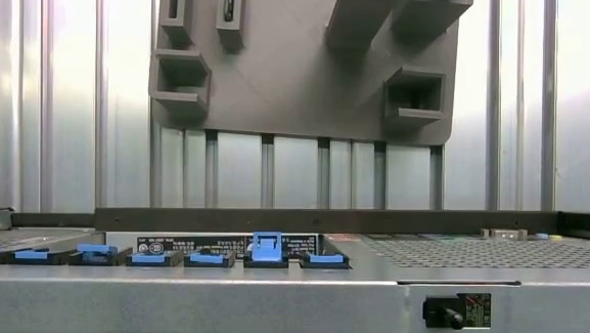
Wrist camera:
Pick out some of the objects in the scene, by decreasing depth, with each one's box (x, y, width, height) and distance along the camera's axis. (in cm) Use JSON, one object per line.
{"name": "gray plastic tool holder", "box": [382, 66, 65, 64], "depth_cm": 26.6}
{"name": "gray plastic tool holder", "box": [149, 49, 62, 71], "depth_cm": 26.4}
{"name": "blue plastic clip", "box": [251, 232, 31, 30], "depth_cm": 14.9}
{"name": "blue plastic clip", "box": [77, 244, 41, 11], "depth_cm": 14.0}
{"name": "blue plastic clip", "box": [189, 253, 35, 11], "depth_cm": 13.8}
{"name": "blue plastic clip", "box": [309, 254, 36, 9], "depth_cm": 13.7}
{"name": "blue plastic clip", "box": [14, 249, 35, 11], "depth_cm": 13.7}
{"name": "blue plastic clip", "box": [131, 253, 36, 12], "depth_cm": 13.6}

